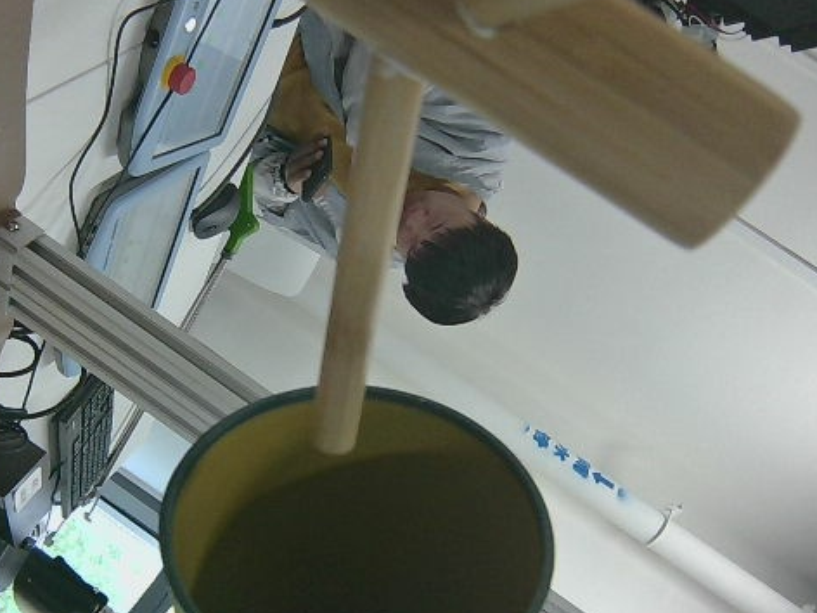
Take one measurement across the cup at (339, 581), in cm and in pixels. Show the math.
Physical size: about 7.2 cm
Edges: (170, 581), (547, 581)
Size in the image = 547 - 170 = 377 px
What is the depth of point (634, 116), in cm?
11.1
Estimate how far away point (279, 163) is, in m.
1.610
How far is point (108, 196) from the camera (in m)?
0.849
